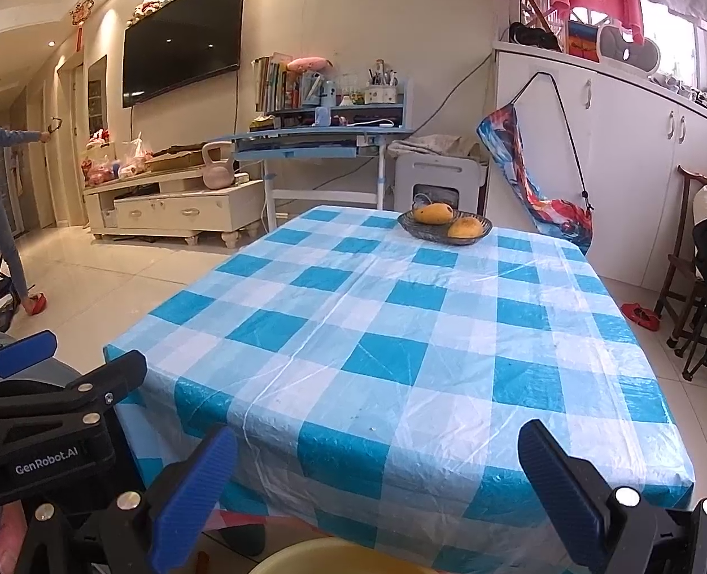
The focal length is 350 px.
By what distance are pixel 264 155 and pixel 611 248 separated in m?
1.474

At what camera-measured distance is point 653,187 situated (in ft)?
3.174

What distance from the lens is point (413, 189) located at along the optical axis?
140.1 centimetres

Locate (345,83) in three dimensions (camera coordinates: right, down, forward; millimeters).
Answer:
(-55, -991, 1481)

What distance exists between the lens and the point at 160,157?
1.840 metres

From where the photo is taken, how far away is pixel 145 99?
189.6 cm

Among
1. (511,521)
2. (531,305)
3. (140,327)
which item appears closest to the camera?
(511,521)

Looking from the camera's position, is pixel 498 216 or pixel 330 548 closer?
pixel 330 548

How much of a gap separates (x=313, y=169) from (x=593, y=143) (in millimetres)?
1316

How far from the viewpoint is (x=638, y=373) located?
0.704 ft

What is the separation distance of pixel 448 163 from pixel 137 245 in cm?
185.8

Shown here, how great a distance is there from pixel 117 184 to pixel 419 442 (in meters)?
2.442

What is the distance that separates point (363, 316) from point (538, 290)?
0.208m

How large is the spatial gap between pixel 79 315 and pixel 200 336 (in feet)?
4.751

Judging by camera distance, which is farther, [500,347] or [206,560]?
[206,560]

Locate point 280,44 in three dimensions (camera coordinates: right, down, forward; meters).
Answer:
(-0.408, -1.319, 1.510)

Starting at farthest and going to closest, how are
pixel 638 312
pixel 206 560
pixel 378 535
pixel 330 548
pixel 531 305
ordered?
pixel 638 312 → pixel 206 560 → pixel 531 305 → pixel 330 548 → pixel 378 535

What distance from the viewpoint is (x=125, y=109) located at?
2.042m

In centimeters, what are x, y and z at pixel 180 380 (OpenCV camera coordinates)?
(-12.9, 6.5, 22.8)

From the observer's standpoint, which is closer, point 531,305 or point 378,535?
point 378,535

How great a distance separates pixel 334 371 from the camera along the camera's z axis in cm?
24.1

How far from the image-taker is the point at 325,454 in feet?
0.609

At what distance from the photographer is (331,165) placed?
1.691 m
